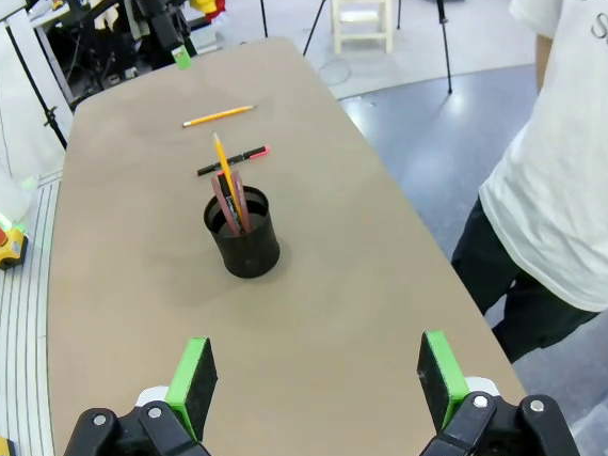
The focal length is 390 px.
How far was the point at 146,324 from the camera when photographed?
496mm

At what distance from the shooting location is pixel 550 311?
0.631 metres

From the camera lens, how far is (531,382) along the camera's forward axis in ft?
3.974

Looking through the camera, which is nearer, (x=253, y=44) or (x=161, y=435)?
(x=161, y=435)

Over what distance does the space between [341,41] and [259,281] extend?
275.8cm

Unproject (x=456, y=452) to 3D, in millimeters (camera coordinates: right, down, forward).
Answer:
(34, 51, 73)

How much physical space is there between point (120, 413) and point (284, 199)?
39.7 cm

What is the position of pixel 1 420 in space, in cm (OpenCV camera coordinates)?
(-60.3, 37.6, 52.7)

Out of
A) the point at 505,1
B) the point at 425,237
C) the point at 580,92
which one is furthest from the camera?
the point at 505,1

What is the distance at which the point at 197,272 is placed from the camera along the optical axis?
541 millimetres

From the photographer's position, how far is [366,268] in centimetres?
52.1

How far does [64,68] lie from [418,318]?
3.732m

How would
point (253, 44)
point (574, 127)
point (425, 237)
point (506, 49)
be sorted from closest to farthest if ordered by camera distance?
1. point (574, 127)
2. point (425, 237)
3. point (253, 44)
4. point (506, 49)

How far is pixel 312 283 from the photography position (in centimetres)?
51.5

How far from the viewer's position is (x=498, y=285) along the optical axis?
0.748 metres

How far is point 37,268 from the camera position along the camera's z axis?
742mm

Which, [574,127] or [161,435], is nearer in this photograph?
[161,435]

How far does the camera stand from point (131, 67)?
280.3 cm

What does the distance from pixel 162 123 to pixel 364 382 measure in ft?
2.129

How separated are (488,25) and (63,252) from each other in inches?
147.91

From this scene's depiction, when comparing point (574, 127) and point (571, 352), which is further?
point (571, 352)

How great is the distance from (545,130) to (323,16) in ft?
10.399

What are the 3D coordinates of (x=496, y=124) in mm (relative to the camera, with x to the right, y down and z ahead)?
(1168, -635, 2107)
